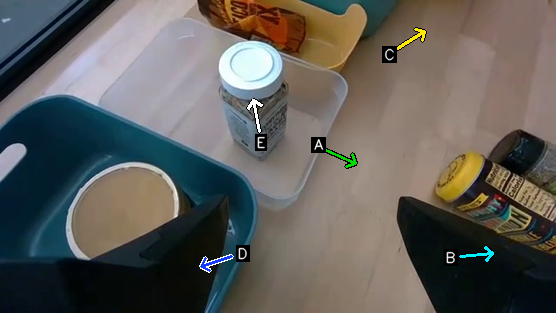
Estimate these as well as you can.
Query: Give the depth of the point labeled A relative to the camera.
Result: 28.9cm
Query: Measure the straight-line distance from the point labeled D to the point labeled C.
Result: 40.8cm
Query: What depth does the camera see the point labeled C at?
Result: 36.7cm
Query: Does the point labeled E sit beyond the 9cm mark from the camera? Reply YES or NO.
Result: YES
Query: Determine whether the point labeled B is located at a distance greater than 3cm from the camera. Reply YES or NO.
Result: YES
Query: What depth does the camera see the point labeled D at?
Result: 8.2cm
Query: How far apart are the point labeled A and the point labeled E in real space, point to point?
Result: 13.7cm
